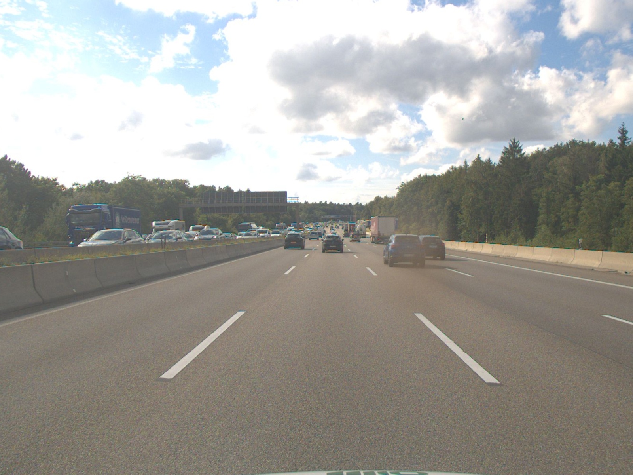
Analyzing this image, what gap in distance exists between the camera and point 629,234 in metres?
76.1

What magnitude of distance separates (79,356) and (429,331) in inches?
207

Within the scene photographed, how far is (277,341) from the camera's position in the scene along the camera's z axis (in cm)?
924

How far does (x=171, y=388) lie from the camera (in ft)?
21.1

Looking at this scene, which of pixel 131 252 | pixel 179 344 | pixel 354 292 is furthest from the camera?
pixel 131 252

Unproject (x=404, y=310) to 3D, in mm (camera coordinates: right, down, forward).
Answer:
(1800, 1418, 13025)

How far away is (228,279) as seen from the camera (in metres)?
22.0

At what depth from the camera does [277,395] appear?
6195 millimetres

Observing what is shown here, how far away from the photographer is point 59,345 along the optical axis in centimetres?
887

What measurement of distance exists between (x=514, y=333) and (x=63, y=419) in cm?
703

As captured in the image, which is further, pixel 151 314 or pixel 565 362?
pixel 151 314

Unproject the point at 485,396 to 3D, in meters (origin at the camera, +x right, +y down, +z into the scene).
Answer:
(1.62, 1.45, 6.06)

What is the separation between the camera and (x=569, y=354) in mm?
8274

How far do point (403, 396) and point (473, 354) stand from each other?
2459mm

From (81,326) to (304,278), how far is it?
1240 centimetres

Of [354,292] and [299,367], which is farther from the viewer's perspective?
[354,292]

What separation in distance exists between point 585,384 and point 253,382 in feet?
11.4

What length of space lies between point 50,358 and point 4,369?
78 centimetres

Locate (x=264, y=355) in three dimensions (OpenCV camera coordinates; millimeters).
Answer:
(-665, 1423, 8156)

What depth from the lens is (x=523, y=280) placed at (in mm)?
22235

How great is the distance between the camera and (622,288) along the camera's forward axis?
738 inches

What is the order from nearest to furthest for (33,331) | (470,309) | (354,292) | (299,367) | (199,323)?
(299,367), (33,331), (199,323), (470,309), (354,292)
